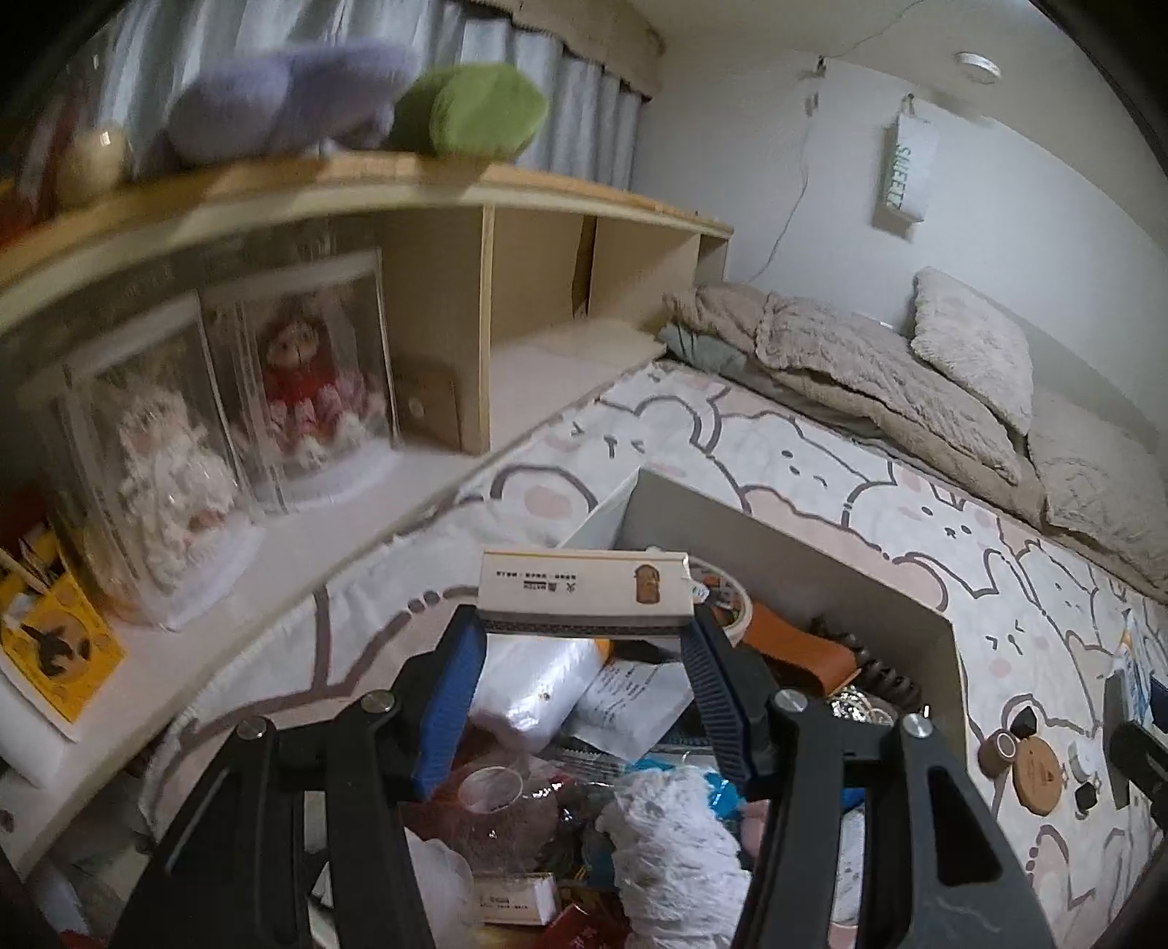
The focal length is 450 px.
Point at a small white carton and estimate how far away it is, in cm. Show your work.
Location: (585, 596)
Endpoints: (477, 594), (693, 594)
Size in pixels = 693 - 477 = 216 px
True size ≈ 5.6 cm
Depth = focal length · true size / size in pixels = 450 · 5.6 / 216 = 11.7 cm
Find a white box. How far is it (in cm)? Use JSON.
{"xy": [789, 541], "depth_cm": 27.2}
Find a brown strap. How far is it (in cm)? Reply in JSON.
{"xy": [796, 650], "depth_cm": 22.4}
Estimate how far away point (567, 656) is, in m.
0.214
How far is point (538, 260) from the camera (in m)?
0.803
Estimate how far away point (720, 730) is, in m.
0.080
